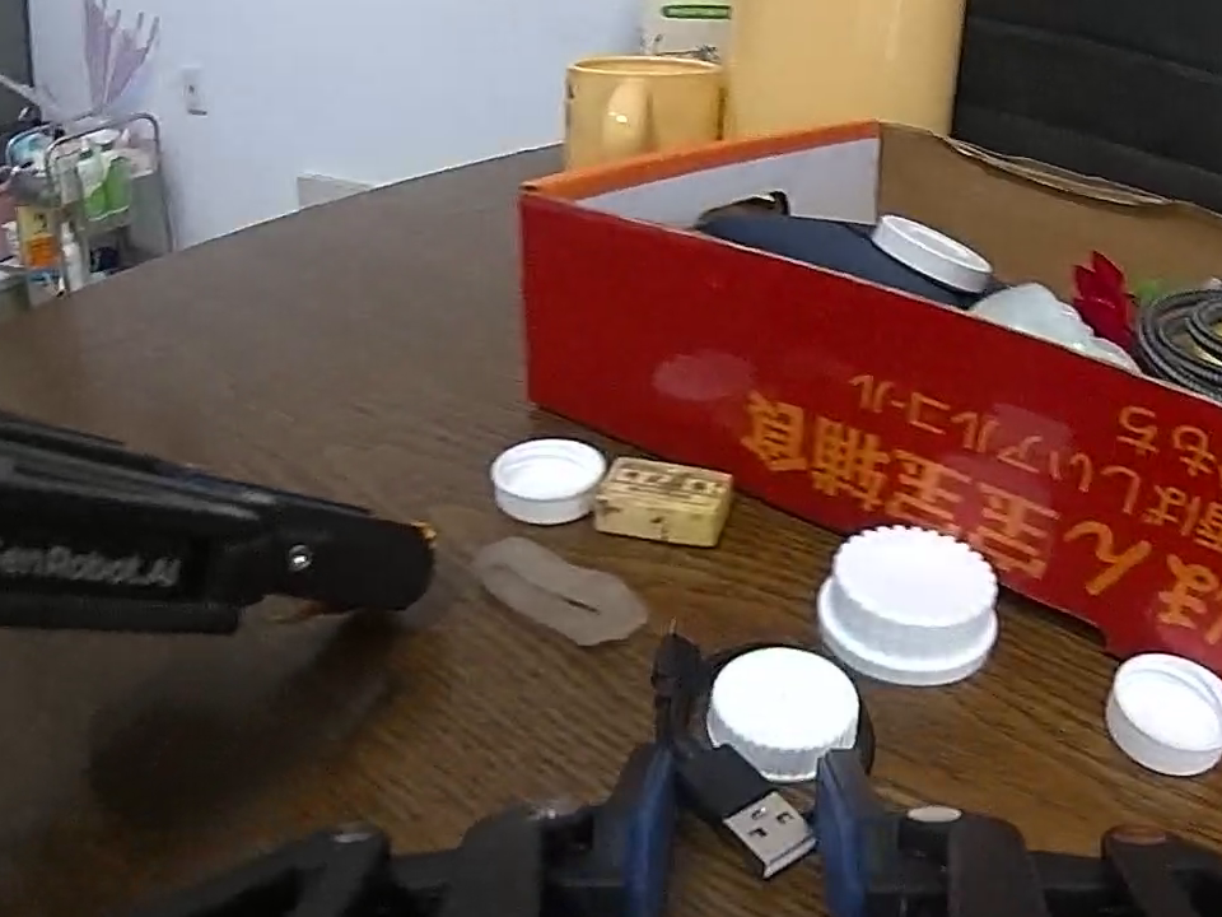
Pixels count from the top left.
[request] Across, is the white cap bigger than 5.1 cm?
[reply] no
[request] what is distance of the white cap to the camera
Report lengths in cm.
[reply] 17.2
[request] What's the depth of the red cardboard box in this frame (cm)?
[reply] 19.8
